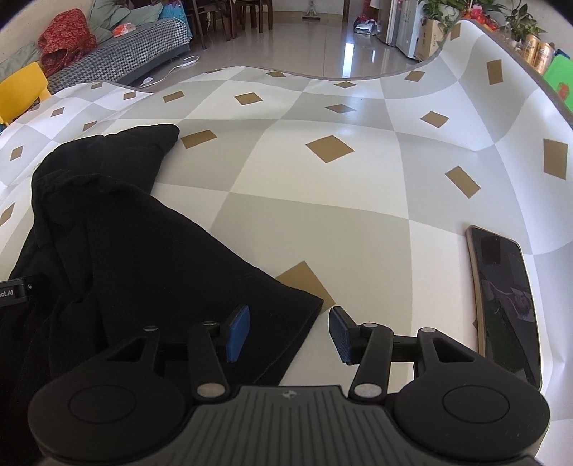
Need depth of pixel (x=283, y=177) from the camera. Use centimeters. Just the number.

26.9

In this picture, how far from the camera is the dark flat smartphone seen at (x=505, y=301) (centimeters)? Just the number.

17.3

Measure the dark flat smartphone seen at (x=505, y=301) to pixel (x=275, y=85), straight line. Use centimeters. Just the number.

57.3

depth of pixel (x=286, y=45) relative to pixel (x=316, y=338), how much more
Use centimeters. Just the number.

160.6

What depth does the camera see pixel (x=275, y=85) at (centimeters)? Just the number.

51.2

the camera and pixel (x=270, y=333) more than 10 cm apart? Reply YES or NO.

YES

